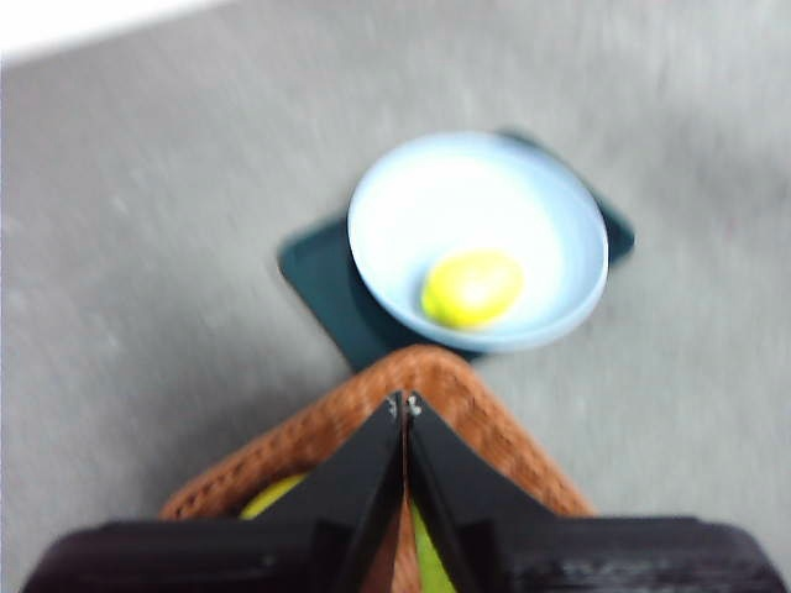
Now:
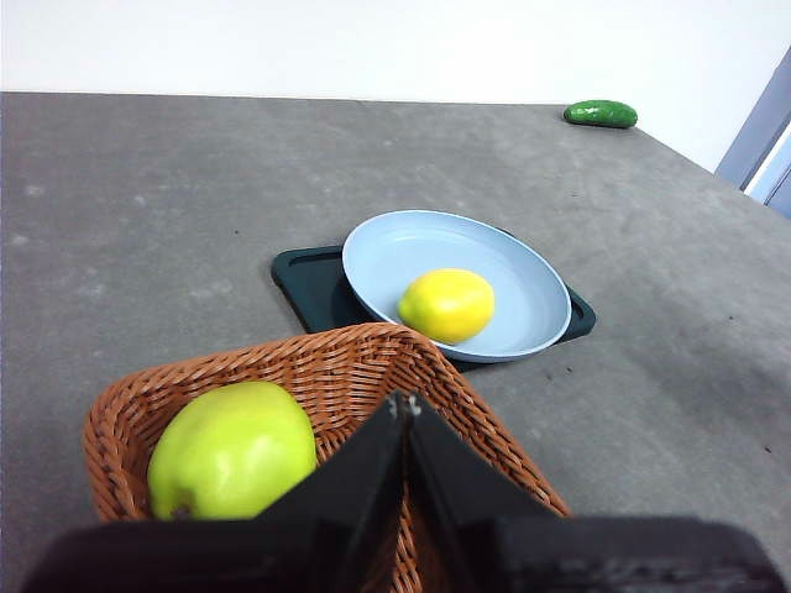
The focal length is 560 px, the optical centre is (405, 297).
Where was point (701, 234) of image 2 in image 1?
[752, 61]
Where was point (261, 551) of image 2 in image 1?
on the gripper
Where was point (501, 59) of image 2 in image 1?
out of view
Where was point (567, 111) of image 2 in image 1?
out of view
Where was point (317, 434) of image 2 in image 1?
hidden
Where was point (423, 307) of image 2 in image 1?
[448, 304]
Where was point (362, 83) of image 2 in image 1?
out of view
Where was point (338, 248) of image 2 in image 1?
[341, 218]
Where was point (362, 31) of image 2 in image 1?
out of view
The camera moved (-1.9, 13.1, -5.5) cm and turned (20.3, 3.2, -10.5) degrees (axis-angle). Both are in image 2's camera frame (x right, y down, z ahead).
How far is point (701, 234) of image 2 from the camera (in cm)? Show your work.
Same point in image 1: (752, 61)
Lens distortion: small
Corrected for the turn = (752, 61) rotated by (-20.3, -3.2, 10.5) degrees = (708, 332)
Shift in y = 332 - 234 = 98 px
Pixels from centre = 332 - 297 = 35 px
Depth = (focal length * move down - pixels from centre * move ahead) / shift = (560 * 13.1 - 35 * (-5.5)) / 98 = (7336 - (-192.5)) / 98 = 7528.5 / 98 = 76.8 cm
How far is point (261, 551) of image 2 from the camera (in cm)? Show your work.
Same point in image 1: it moves with the camera, so can't triangulate
Estimated depth: about 5.3 cm
